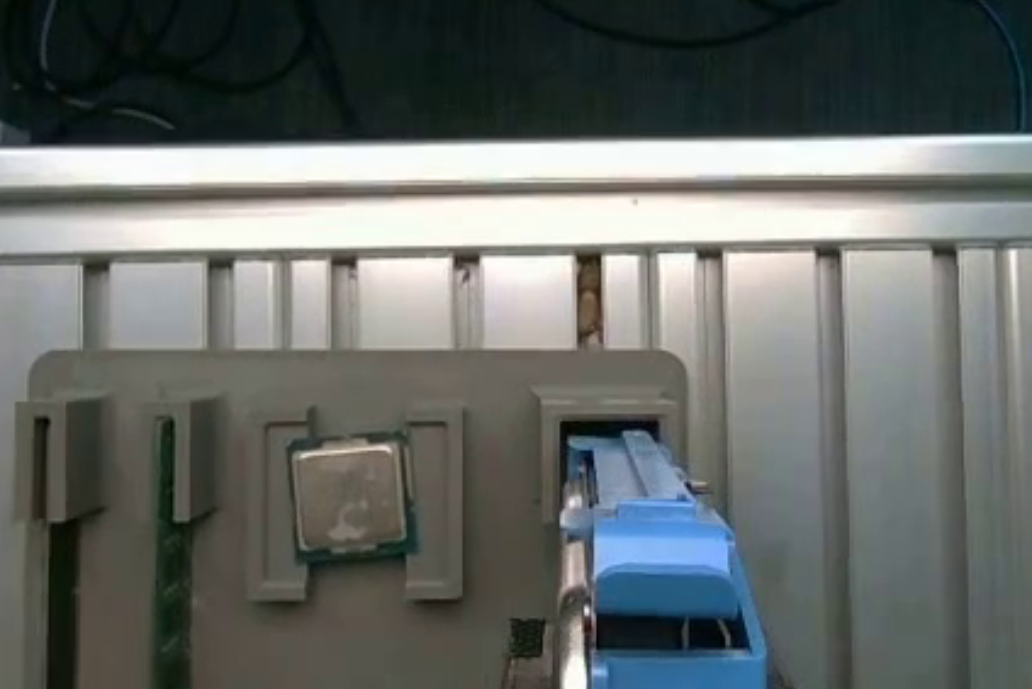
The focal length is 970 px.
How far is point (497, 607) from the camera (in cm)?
30.0
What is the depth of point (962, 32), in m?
1.204
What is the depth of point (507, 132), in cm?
117.4
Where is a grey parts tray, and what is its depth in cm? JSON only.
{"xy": [198, 643], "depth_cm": 29.8}
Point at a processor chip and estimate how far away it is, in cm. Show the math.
Pixel: (349, 480)
Opposite edges: (292, 502), (409, 492)
Apparent size = √((409 - 292)² + (502 - 492)²) = 117 px
Physical size ≈ 3.5 cm
Distance from the camera = focal length × physical size / apparent size = 970 × 3.5 / 117 = 29.0 cm
